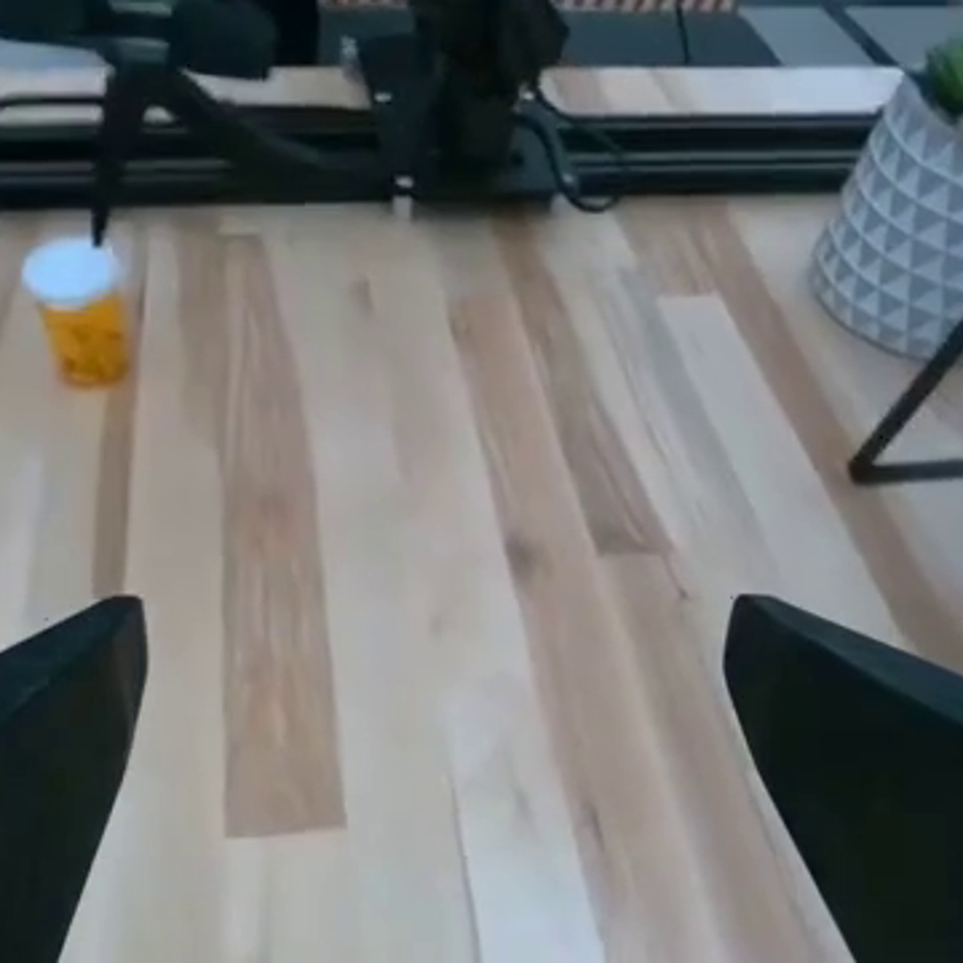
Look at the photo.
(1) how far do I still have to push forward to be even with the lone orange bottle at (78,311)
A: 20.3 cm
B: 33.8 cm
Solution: B
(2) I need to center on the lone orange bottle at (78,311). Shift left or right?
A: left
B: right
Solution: A
